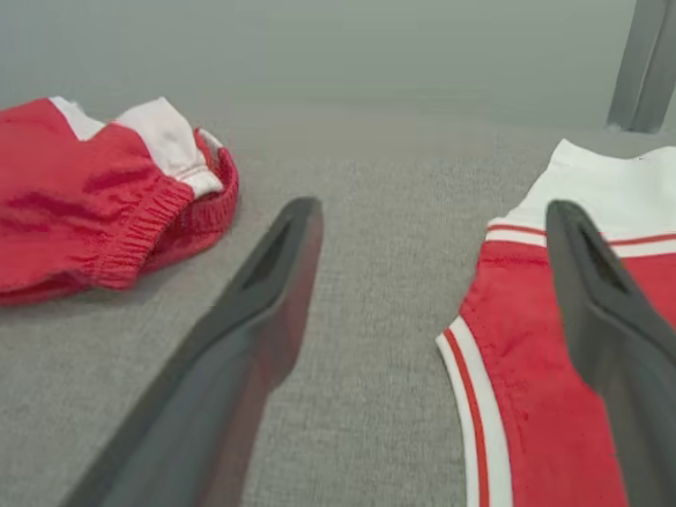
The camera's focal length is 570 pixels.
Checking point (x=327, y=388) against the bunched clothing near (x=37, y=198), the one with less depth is point (x=327, y=388).
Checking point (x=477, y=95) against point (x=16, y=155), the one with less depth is point (x=16, y=155).
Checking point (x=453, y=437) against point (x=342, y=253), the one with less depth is point (x=453, y=437).
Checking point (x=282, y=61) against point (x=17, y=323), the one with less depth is point (x=17, y=323).
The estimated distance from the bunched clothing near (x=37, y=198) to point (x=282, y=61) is 0.519 meters.
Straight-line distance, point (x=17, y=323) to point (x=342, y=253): 0.147 meters.
